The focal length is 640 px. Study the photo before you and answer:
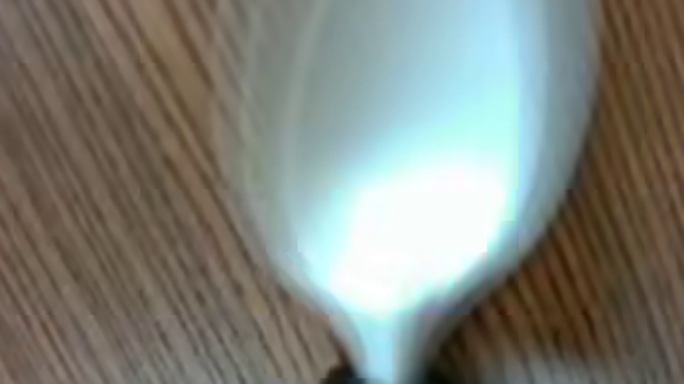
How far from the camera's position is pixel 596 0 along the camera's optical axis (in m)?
0.081

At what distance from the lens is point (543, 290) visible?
0.093 metres

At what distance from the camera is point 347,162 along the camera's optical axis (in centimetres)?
9.0

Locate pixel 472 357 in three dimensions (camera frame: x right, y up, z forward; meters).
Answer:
(0.020, -0.025, 0.097)

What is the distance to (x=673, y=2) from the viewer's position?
0.081m

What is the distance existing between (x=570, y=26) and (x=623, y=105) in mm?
13

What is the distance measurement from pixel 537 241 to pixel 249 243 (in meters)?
0.042

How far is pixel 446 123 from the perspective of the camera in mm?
87

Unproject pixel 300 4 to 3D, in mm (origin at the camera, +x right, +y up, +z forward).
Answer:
(-5, 25, 85)

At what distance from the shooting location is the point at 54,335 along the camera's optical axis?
0.335 feet

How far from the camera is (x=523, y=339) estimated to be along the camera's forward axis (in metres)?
0.095

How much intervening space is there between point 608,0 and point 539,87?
0.014 meters

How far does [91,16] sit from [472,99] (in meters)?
0.053

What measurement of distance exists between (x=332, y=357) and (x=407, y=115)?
0.128ft

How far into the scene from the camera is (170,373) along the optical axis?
10.2 cm

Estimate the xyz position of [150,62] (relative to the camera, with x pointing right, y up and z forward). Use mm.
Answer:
(-26, 18, 89)

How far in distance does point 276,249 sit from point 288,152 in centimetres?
1.5

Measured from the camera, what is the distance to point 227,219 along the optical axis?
9.4 centimetres
